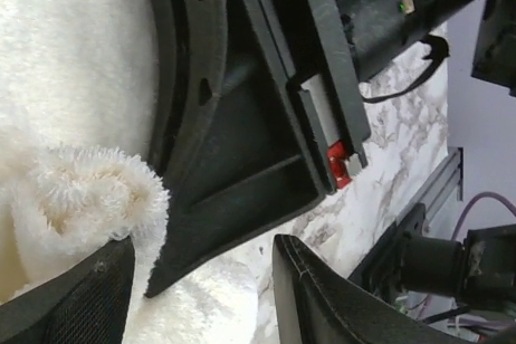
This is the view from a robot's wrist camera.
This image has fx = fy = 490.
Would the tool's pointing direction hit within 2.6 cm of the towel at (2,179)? No
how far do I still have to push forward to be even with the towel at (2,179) 1.6 cm
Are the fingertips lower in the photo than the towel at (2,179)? Yes
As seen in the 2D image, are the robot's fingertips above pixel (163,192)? No
